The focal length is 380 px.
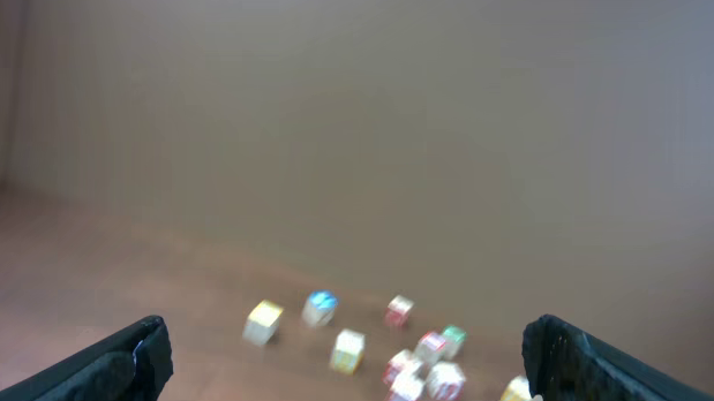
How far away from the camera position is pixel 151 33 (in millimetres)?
544

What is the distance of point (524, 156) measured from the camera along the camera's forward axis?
1.964 feet

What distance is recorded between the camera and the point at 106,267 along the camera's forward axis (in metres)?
0.489

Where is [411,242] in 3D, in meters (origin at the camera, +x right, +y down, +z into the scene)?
(0.092, 0.072, 0.639)

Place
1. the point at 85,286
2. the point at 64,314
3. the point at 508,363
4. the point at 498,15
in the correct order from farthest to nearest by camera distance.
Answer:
the point at 508,363, the point at 498,15, the point at 85,286, the point at 64,314

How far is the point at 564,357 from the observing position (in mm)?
81

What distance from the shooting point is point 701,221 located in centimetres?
63.1

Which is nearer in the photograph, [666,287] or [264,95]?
[264,95]

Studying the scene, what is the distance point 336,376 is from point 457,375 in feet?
0.509

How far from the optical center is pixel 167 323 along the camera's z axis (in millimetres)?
432

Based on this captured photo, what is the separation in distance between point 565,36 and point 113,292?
706 millimetres

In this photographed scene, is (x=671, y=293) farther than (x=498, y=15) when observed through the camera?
Yes

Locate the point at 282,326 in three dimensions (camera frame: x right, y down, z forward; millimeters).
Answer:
(-100, 169, 497)

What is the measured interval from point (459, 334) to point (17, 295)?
556 millimetres

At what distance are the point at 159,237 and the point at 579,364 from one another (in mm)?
645

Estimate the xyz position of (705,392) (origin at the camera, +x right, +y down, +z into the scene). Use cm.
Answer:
(67.9, 37.5, 72.9)

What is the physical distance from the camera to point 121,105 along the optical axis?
1.876 ft

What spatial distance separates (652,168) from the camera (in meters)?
0.605

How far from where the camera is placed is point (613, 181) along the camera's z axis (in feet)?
2.002

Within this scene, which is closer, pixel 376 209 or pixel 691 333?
pixel 376 209

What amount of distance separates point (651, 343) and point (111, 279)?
91.1cm

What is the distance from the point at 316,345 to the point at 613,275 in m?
0.537

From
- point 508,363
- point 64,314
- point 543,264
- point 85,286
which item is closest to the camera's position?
point 64,314
